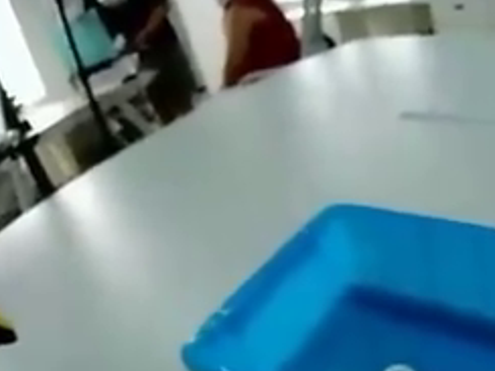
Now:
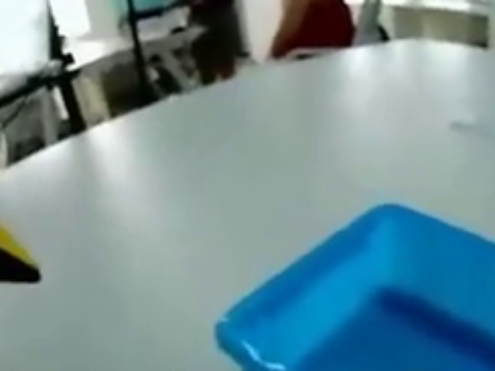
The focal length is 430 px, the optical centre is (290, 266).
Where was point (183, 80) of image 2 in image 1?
[144, 126]
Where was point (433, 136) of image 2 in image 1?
[384, 131]
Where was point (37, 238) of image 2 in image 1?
[13, 301]
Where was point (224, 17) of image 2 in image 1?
[172, 56]
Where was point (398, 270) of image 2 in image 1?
[360, 266]
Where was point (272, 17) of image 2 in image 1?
[219, 47]
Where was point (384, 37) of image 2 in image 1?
[330, 44]
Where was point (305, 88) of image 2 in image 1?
[260, 109]
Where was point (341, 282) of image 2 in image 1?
[302, 289]
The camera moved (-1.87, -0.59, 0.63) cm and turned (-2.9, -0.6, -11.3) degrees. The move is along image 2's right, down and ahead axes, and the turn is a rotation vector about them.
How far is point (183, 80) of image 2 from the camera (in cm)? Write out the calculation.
In image 1: (144, 126)
Lens distortion: too large to triangulate
Estimated depth: about 226.4 cm
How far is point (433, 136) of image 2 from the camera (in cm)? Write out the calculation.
In image 1: (384, 131)
Lens distortion: too large to triangulate
Estimated depth: about 44.5 cm
